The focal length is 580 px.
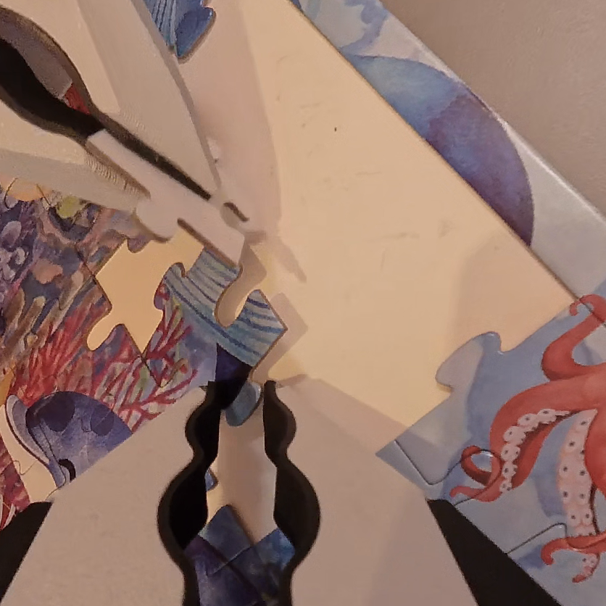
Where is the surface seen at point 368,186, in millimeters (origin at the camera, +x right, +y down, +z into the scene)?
(15, -25, 159)

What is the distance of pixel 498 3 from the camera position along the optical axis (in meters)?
0.16

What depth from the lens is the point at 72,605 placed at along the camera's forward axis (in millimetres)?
66

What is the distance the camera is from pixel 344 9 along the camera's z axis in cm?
17.4

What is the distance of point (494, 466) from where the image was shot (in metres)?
0.13

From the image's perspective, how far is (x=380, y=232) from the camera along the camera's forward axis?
0.506 ft

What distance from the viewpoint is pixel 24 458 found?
0.615 ft

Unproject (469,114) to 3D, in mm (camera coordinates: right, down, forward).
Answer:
(36, -39, 153)

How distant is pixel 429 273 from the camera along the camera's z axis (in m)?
0.15

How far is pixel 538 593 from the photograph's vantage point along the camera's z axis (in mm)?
75

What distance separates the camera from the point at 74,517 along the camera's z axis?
8.1 centimetres

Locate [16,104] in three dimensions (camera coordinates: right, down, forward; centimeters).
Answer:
(-5.6, -3.6, 11.9)
